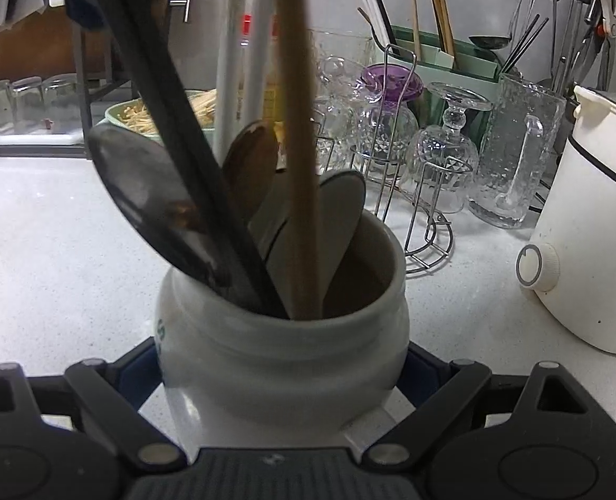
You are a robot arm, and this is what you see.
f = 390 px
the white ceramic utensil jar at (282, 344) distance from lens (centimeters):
8.0
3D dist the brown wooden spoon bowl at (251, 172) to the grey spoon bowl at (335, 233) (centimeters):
2.8
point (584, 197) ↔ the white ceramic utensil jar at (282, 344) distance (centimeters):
27.4
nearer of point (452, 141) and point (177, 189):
point (177, 189)
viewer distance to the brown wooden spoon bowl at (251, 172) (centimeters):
8.4
